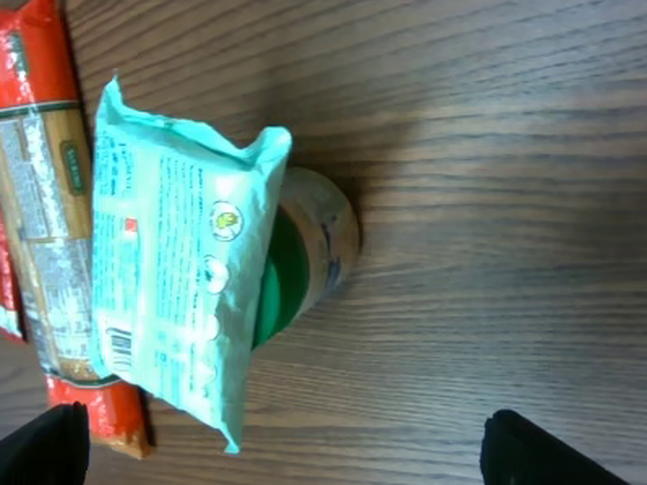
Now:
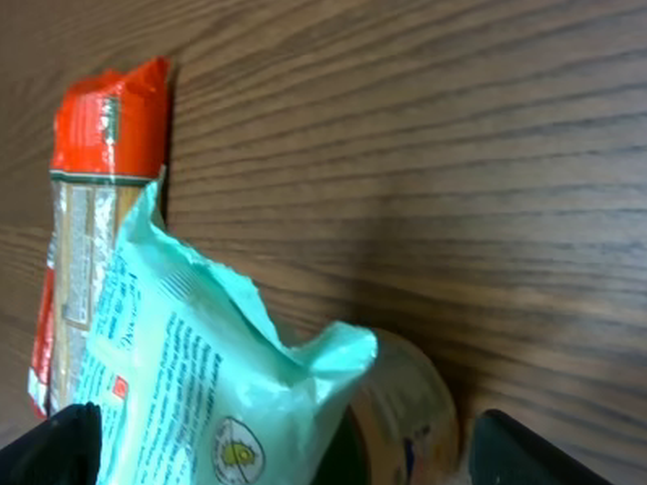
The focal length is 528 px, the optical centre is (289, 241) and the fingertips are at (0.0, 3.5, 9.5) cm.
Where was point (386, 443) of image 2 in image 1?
[309, 225]
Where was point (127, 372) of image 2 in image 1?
[133, 212]
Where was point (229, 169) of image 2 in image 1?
[138, 77]
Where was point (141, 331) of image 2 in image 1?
[139, 178]
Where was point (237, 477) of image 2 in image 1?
[229, 234]
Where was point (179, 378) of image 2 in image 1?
[175, 195]
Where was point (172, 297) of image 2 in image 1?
[158, 146]
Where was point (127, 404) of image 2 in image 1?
[139, 234]
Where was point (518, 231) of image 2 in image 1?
[367, 72]
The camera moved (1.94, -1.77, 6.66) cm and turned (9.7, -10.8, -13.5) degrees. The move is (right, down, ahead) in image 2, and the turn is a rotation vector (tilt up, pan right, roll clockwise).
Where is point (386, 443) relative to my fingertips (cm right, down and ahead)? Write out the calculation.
Same point in image 1: (309, 225)
Lens distortion: small
With the camera's turn undone = (309, 225) rotated by (-9.7, 10.8, 13.5) degrees = (403, 332)
Shift in y = 332 - 443 = -111 px
Pixels from centre = 332 - 241 = 91 px
Depth = (focal length * move down - pixels from centre * move ahead) / shift = (528 * (-1.77) - 91 * 6.66) / (-111) = (-934.56 - 606.06) / (-111) = -1540.62 / (-111) = 13.9 cm
Right of the camera = (x - centre x) * depth / focal length = (386 - 289) * 13.9 / 528 = 2.6 cm
Down from the camera = (y - centre y) * depth / focal length = (443 - 241) * 13.9 / 528 = 5.3 cm
From the fingertips = (right, down, depth) - fingertips = (2.6, 5.3, 13.9) - (0.0, 3.5, 9.5) = (2.6, 1.8, 4.4) cm
Between the fingers? no
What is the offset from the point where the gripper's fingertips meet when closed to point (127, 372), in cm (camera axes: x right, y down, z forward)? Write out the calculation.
Same point in image 1: (133, 212)
Lens distortion: small
With the camera's turn undone = (133, 212) rotated by (-9.7, 10.8, 13.5) degrees = (236, 278)
Shift in x = 236 - 127 = 109 px
Pixels from centre = 236 - 289 = -53 px
Depth = (focal length * move right - pixels from centre * move ahead) / shift = (528 * 1.94 - (-53) * 6.66) / 109 = (1024.32 - (-352.98)) / 109 = 1377.3 / 109 = 12.6 cm
Right of the camera = (x - centre x) * depth / focal length = (127 - 289) * 12.6 / 528 = -3.9 cm
Down from the camera = (y - centre y) * depth / focal length = (372 - 241) * 12.6 / 528 = 3.1 cm
From the fingertips = (right, down, depth) - fingertips = (-3.9, 3.1, 12.6) - (0.0, 3.5, 9.5) = (-3.9, -0.4, 3.1) cm
Between the fingers? no
